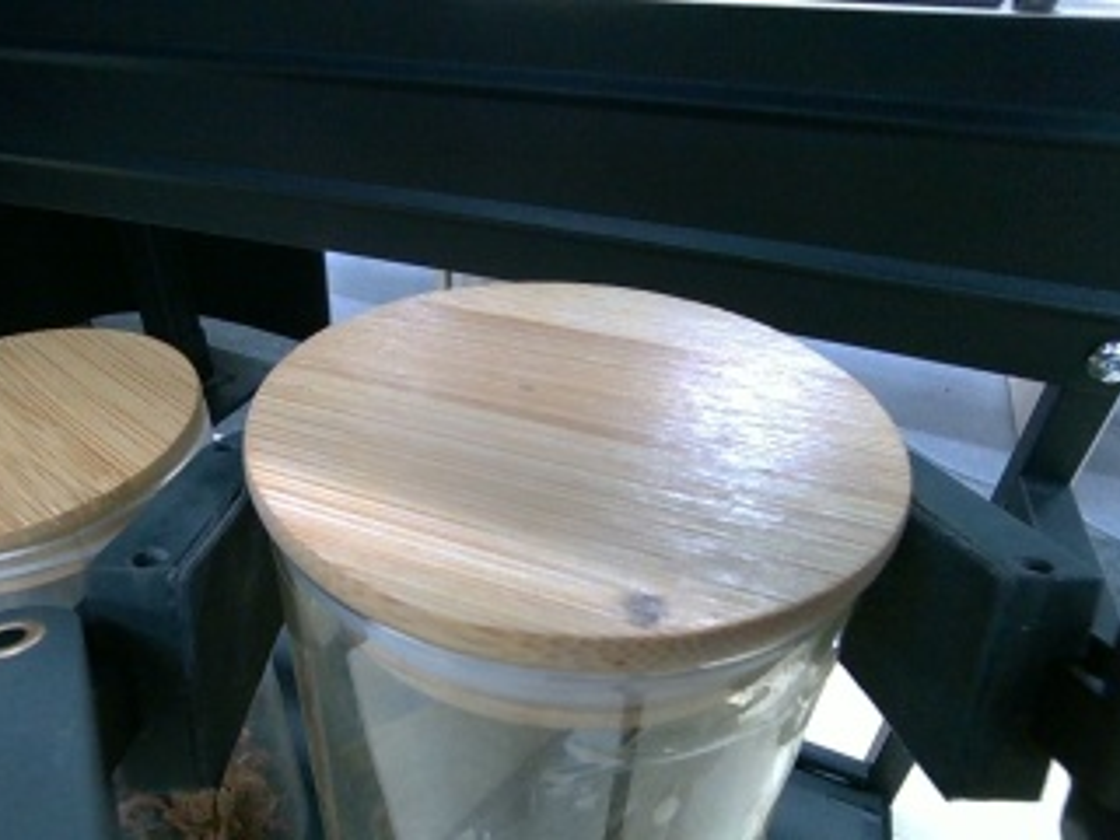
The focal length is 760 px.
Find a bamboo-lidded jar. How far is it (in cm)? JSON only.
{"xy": [582, 481], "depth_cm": 6.1}
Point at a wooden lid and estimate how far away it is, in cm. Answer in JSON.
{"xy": [19, 435], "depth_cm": 13.6}
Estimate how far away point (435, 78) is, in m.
0.170
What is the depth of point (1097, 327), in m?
0.147
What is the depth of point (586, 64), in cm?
15.6
